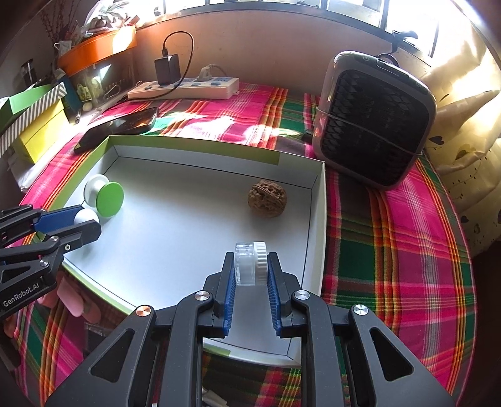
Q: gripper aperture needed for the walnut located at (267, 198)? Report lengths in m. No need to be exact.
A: about 0.03 m
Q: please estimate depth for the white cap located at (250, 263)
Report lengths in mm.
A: about 105 mm
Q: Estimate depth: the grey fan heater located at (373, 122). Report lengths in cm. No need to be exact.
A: about 13 cm
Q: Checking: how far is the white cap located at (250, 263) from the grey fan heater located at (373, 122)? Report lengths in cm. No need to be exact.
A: about 16 cm
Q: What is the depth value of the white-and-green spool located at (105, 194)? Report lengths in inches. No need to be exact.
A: about 5 in
